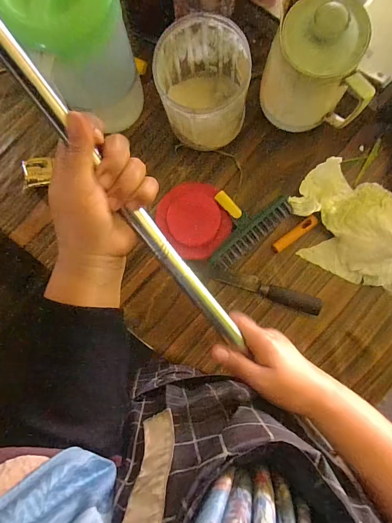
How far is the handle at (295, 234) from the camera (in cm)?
61.1
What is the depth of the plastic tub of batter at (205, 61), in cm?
56.5
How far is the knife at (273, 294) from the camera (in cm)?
61.0
